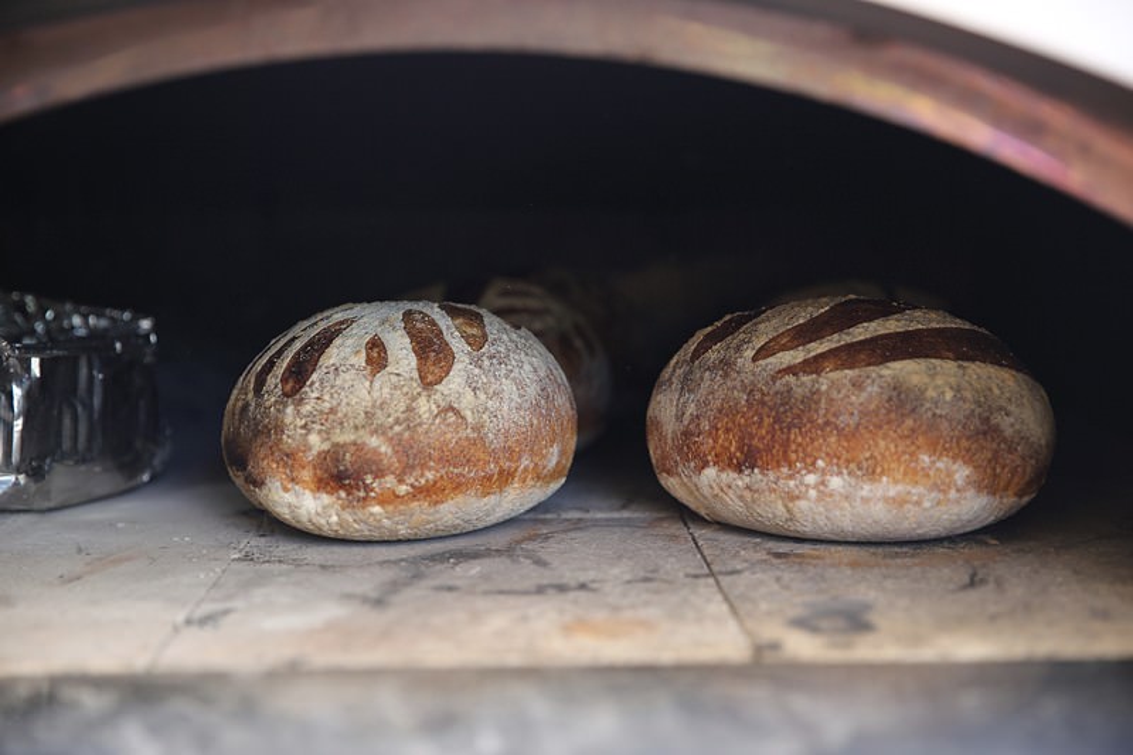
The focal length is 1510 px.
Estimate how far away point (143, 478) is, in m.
1.06
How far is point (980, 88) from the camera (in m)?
0.70
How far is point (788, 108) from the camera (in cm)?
114.3
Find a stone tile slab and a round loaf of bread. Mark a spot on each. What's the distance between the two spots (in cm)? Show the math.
Stone tile slab: pixel (463, 601), depth ≈ 79.0 cm
Round loaf of bread: pixel (849, 424), depth ≈ 84.9 cm
Gap across the image ≈ 23.1 cm
Depth gap = 84.9 - 79.0 = 5.9 cm
Total distance = √(gap across the image² + depth gap²) = √(23.1² + 5.9²) = 23.8 cm
